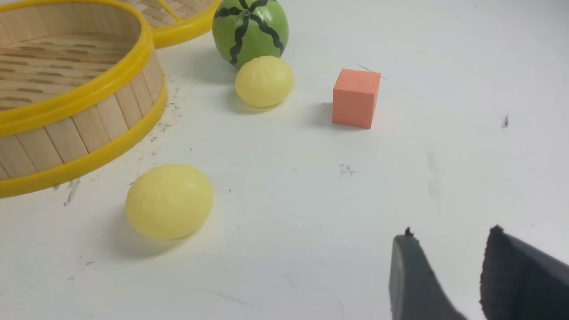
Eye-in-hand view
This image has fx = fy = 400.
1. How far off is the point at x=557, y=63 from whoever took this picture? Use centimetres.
40.5 cm.
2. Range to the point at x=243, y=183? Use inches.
11.9 in.
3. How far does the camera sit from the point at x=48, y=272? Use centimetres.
25.5 cm.
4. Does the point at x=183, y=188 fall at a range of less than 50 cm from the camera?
Yes.
